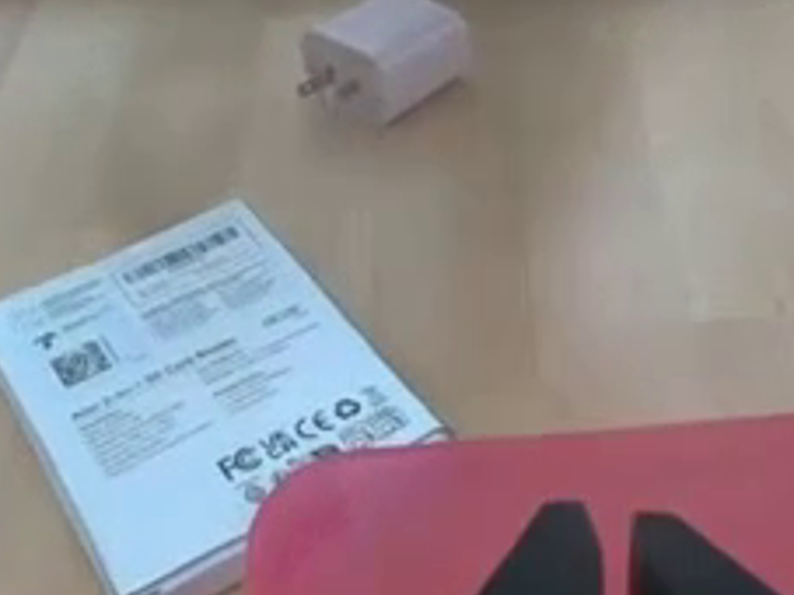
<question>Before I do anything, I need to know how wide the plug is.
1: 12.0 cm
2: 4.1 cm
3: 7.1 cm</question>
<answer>2</answer>
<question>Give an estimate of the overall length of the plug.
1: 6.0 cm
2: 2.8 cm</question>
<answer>1</answer>
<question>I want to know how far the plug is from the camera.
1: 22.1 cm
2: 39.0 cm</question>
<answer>2</answer>
